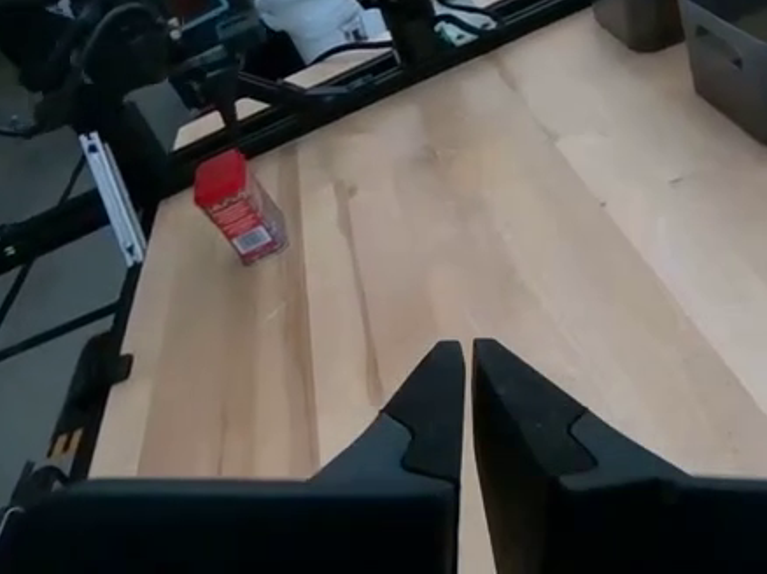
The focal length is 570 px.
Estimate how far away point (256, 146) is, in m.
0.666
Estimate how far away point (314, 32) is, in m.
2.302
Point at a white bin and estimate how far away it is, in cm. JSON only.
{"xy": [303, 4], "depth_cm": 221.7}
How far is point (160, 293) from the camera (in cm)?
54.3
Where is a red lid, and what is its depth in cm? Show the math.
Location: (221, 174)
Opposite edges: (194, 191), (246, 165)
Size in pixels = sqrt((246 - 194)^2 + (191 - 165)^2) = 58 px
True size ≈ 4.8 cm
Depth = focal length * true size / size in pixels = 570 * 4.8 / 58 = 47.2 cm
